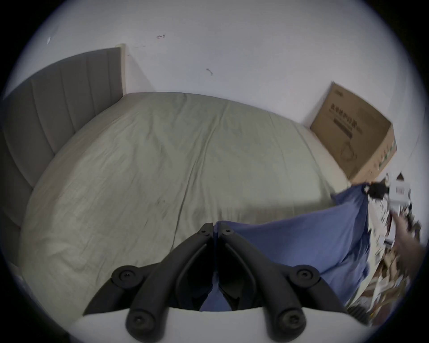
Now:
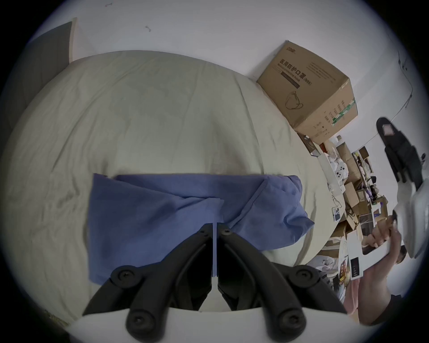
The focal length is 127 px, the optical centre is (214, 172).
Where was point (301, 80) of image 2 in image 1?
[353, 128]
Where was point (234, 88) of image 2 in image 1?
[304, 148]
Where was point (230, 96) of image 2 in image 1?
[307, 160]
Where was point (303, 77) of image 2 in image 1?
[355, 125]
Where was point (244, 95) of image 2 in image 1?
[313, 154]
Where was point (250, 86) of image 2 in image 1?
[311, 138]
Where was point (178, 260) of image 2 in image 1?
on the gripper
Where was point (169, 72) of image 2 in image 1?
[252, 133]
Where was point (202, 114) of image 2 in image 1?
[300, 192]
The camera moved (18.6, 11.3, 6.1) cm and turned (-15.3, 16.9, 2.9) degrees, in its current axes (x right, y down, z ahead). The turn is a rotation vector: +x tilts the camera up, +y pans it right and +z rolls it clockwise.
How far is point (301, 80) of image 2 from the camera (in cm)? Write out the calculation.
Same point in image 1: (353, 128)
Lens distortion: too large to triangulate
Depth by eye ≈ 53.5 cm
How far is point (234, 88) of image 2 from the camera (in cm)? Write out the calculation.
Same point in image 1: (304, 148)
Lens distortion: too large to triangulate
Depth by eye ≈ 53.4 cm
